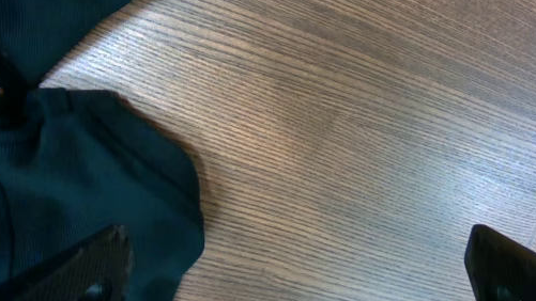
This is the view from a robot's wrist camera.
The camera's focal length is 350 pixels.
How much lateral travel brings the tool tip in line with the dark garment at (71, 171) in mm? Format: JSON Positive means right.
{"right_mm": -91}
How far does the arm still need to advance before the fingertips are even with the dark garment at (71, 171) in mm? Format: JSON
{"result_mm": 42}
